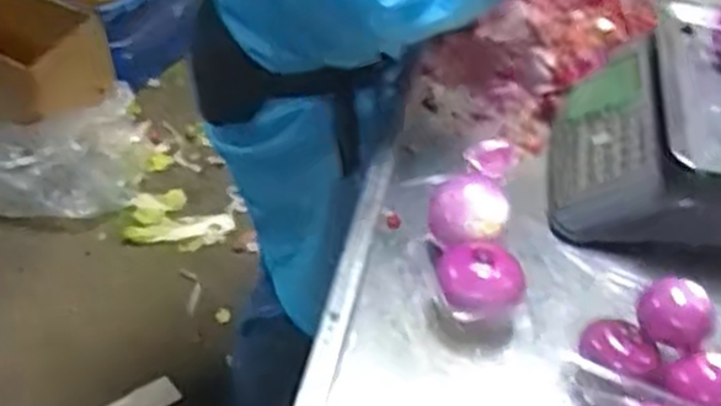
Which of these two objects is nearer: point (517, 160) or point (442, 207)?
point (442, 207)

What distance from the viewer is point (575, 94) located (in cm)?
106.4

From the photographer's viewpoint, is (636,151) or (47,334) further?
(47,334)

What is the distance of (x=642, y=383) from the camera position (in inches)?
29.53

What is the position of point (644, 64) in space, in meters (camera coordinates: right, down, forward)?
(0.330, -0.161, 1.064)

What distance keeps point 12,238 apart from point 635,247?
1.29 m

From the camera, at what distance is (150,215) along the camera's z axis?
1.87m

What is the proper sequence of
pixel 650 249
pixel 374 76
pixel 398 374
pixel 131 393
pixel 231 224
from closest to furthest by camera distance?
pixel 398 374, pixel 650 249, pixel 374 76, pixel 131 393, pixel 231 224

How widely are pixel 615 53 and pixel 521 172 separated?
203 millimetres

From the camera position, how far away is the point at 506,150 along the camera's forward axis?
1020 mm

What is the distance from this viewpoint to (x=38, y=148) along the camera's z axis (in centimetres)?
175.9

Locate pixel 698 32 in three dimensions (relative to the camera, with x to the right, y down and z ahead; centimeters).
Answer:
(38.2, -19.3, 103.4)

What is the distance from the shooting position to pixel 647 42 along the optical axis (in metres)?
1.06

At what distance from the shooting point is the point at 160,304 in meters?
1.73

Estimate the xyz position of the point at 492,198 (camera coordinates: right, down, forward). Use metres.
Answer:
(0.125, -0.004, 0.865)

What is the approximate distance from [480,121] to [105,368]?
897 millimetres

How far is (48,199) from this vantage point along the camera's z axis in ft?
5.92

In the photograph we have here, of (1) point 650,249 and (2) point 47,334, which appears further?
(2) point 47,334

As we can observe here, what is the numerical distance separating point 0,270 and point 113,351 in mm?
286

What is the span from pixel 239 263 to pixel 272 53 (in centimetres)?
86.0

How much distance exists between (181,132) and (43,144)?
0.34 meters

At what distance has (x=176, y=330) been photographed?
1.67 meters

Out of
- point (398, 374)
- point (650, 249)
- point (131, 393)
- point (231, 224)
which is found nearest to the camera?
point (398, 374)
